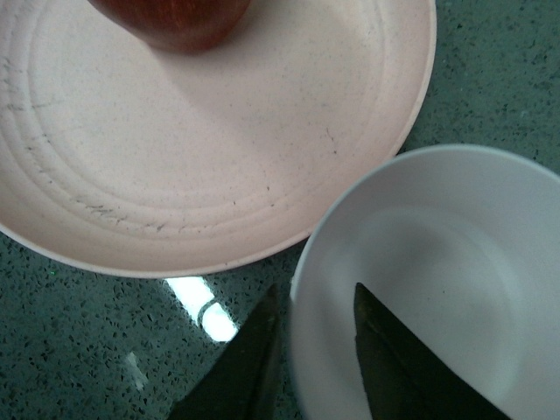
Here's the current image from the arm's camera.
What sign is the apple's horizontal offset from centre if rightward counts as positive, positive or negative? Return JSON. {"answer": "negative"}
Suppose a fan blew on the apple from the side that faces the centre of the picture. Which way would it get pushed, left or right? Return JSON. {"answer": "left"}
Would you need to subtract from the salmon-pink plate located at (152, 164)'s x-coordinate to reach the centre's x? Return JSON. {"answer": "no"}
